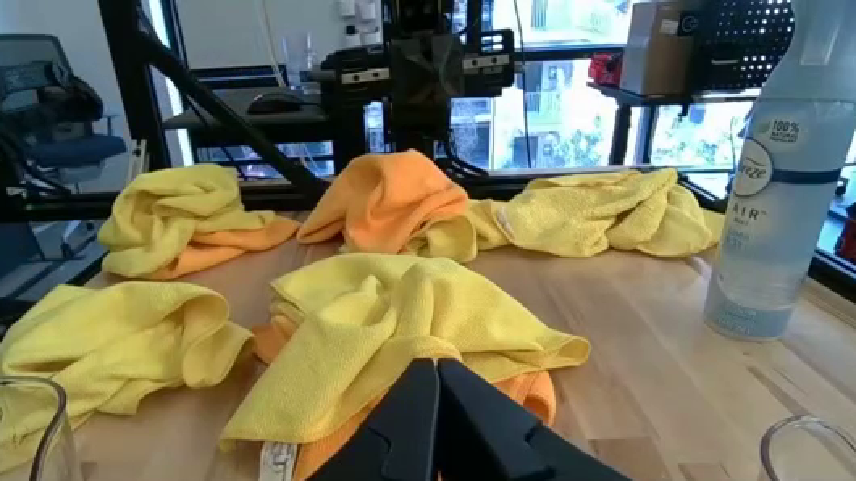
The left/right displacement of the orange microfiber towel seen at (390, 196) relative to the tool tip is 0.5 inches left.
The arm's lateral step to align the jaws with the small white tag seen at (278, 452) is 3.0 inches left.
The sideways and vertical offset from the gripper's axis to the spray bottle seen at (803, 123) is 9.9 inches right and 1.6 inches up.
To bring the tool in line with the yellow towel seen at (128, 339), nudge it left.
